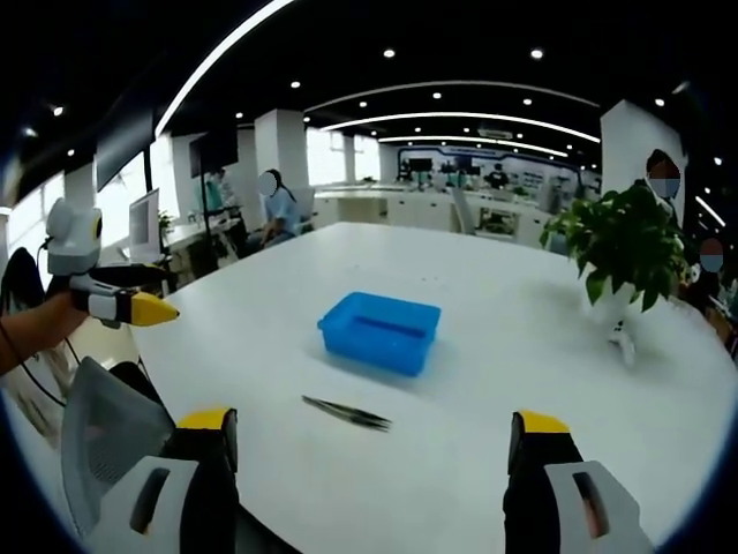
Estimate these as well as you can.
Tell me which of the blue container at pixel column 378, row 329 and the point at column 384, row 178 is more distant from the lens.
the point at column 384, row 178
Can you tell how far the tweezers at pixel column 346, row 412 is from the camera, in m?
0.284 meters
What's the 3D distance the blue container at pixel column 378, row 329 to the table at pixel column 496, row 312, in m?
0.258 meters
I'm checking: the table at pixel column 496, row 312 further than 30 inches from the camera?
no
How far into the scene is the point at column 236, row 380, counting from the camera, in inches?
12.8 inches
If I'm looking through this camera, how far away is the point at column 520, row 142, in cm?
383.2 centimeters
